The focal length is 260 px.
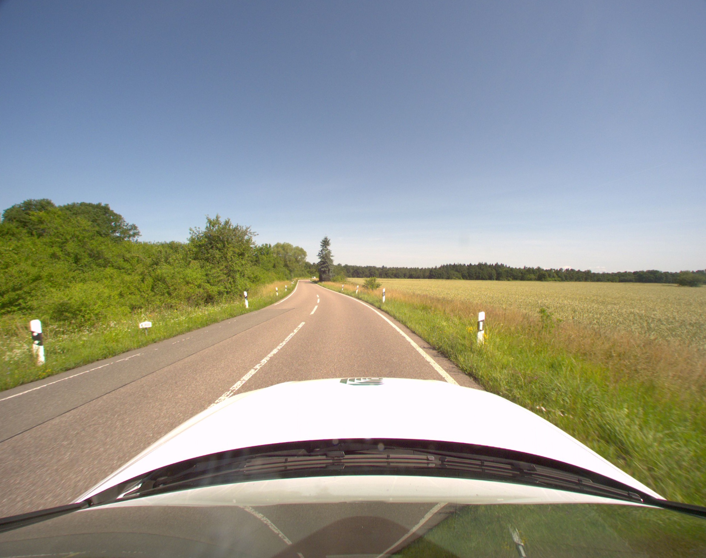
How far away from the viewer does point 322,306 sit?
15204 millimetres

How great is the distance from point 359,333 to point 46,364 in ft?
20.8

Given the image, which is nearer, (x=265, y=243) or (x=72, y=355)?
(x=72, y=355)

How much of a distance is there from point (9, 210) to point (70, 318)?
7455cm

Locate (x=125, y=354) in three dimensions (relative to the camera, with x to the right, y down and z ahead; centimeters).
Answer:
(-552, 179, 626)

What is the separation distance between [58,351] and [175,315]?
5.68m

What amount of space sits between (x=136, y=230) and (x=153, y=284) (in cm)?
8029

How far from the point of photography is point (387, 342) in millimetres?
6359

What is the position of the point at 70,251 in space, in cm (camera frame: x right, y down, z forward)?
(-2431, -221, 2234)

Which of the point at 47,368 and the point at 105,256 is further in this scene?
the point at 105,256

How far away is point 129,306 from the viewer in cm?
1441

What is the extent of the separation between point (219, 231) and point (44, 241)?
636 inches

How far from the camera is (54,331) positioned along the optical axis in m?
7.07

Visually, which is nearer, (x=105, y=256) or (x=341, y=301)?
(x=341, y=301)

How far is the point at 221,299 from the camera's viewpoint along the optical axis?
55.1 feet

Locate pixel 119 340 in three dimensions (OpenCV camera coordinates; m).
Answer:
(-6.03, 1.59, 6.69)

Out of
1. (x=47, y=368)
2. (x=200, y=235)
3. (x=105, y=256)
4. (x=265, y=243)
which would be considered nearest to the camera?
(x=47, y=368)

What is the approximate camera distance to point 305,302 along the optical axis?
1808 centimetres

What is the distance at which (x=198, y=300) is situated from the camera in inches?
579

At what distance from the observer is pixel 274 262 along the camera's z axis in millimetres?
73396

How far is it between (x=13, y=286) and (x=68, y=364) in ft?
29.0

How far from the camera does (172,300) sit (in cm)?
1235

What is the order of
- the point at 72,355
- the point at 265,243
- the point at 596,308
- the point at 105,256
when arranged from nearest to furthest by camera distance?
the point at 72,355
the point at 596,308
the point at 105,256
the point at 265,243
